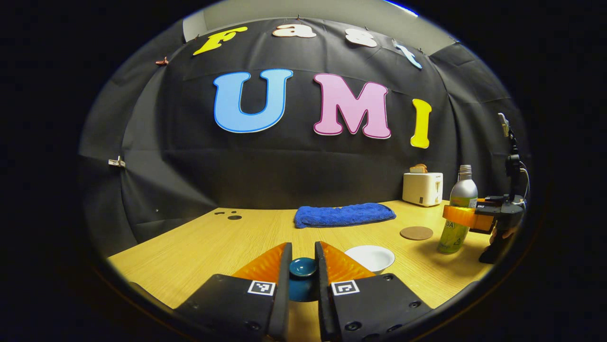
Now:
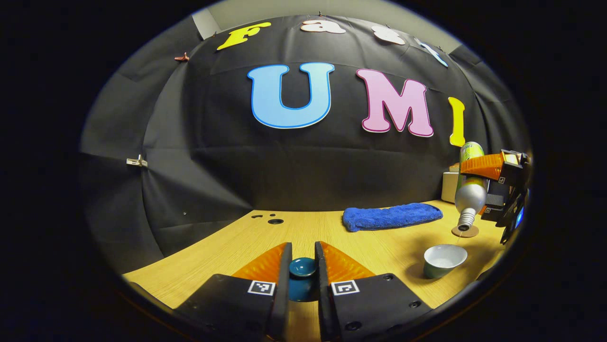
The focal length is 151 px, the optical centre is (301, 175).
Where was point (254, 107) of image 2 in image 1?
[216, 112]
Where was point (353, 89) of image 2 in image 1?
[309, 94]
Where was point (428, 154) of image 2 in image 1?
[386, 156]
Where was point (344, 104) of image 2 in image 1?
[299, 108]
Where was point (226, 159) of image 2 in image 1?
[192, 160]
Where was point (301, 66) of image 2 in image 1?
[262, 73]
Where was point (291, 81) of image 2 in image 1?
[251, 88]
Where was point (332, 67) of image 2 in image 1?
[290, 73]
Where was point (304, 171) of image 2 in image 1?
[259, 172]
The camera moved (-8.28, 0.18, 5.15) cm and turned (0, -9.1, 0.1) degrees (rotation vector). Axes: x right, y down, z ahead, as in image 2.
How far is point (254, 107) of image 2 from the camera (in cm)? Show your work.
Same point in image 1: (216, 112)
Lens distortion: too large to triangulate
Estimated depth ~ 48.4 cm
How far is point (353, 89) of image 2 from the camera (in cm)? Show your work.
Same point in image 1: (309, 94)
Lens distortion: too large to triangulate
Estimated depth ~ 46.8 cm
